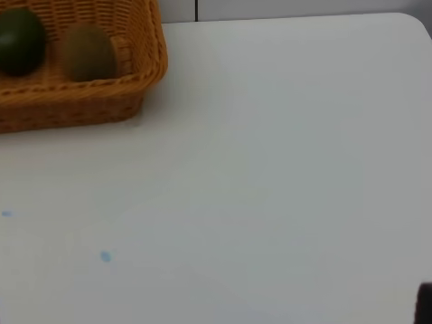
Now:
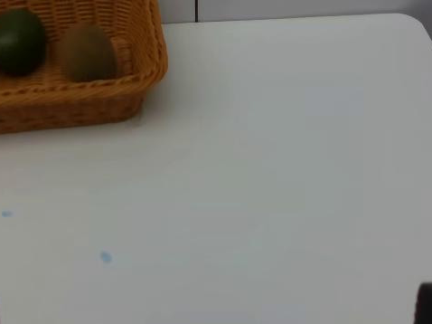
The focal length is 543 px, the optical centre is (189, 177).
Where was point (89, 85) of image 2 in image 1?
[88, 85]
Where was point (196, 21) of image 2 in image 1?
[196, 20]
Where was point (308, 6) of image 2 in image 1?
[308, 6]
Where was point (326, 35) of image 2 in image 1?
[326, 35]
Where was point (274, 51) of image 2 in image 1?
[274, 50]
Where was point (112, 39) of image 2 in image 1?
[112, 38]
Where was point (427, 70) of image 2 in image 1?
[428, 69]
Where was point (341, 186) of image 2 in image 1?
[341, 186]
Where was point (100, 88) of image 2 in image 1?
[100, 87]
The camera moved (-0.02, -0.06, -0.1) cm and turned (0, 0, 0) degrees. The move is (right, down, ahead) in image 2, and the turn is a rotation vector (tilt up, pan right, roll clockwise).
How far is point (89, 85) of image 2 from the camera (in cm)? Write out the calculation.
Match in image 1: (88, 85)
Lens distortion: small
Corrected for the turn = (88, 85) rotated by (0, 0, 0) degrees = (88, 85)
Parallax in x = 88 - 89 = -1 px, too small to triangulate
Estimated depth ≈ 49.2 cm
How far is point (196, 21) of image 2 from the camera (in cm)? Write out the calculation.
Match in image 1: (196, 20)
Lens distortion: small
Corrected for the turn = (196, 20) rotated by (0, 0, 0) degrees = (196, 20)
Parallax in y = 20 - 21 = -1 px, too small to triangulate
Estimated depth ≈ 68.2 cm
